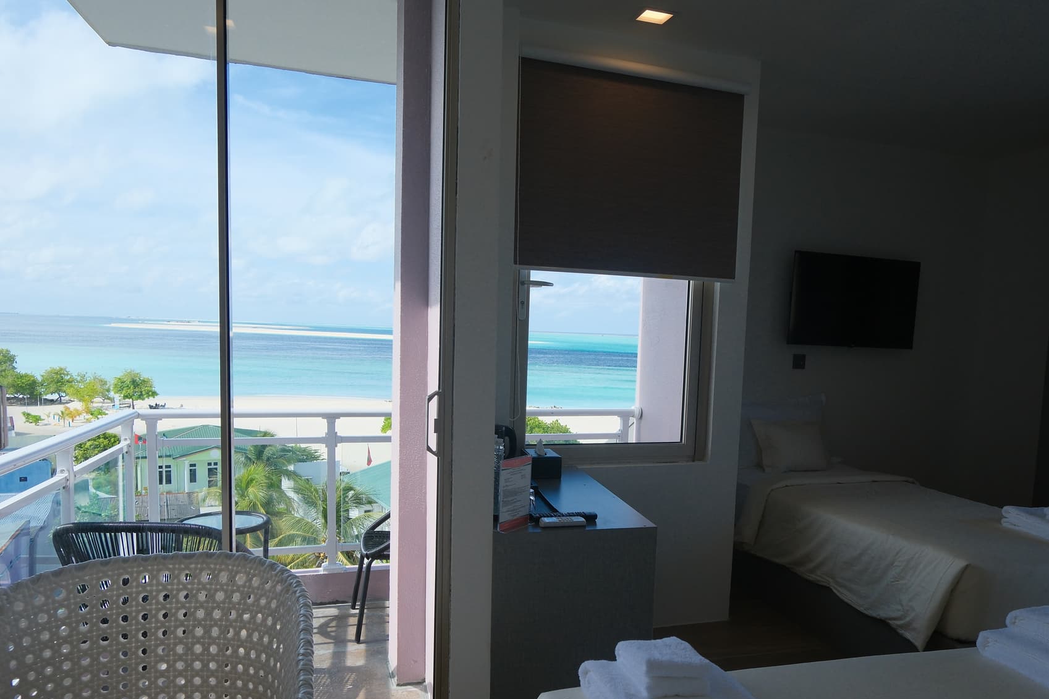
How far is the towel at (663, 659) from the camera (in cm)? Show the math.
Edge pixels: (616, 659), (709, 661)
True size ≈ 18.2 cm
Size in pixels = √((709 − 616)² + (661 − 659)²) = 93 px
Focal length ≈ 790 px
Distance = focal length × true size ÷ size in pixels = 790 × 18.2 ÷ 93 = 154.6 cm
